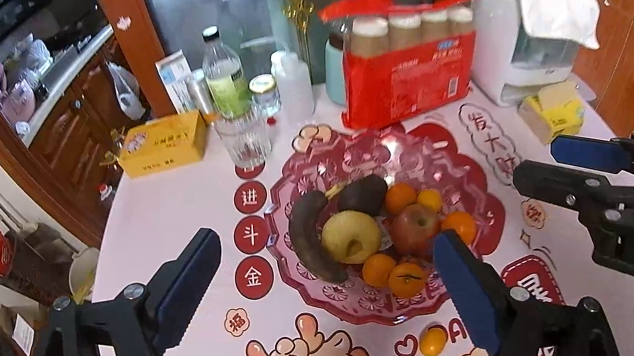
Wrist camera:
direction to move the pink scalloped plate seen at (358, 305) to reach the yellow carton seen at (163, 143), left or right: left
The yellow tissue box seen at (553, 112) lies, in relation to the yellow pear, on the right side of it in the image.
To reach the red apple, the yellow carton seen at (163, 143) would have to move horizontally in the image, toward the right.
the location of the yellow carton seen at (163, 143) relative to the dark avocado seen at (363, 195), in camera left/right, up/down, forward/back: 35.3 cm to the left, 7.3 cm up and 11.3 cm forward
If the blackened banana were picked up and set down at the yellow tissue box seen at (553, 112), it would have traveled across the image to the right.
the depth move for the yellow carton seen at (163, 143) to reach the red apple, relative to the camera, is closer
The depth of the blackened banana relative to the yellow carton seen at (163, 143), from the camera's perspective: closer.
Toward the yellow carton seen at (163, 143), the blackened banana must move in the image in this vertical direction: up.
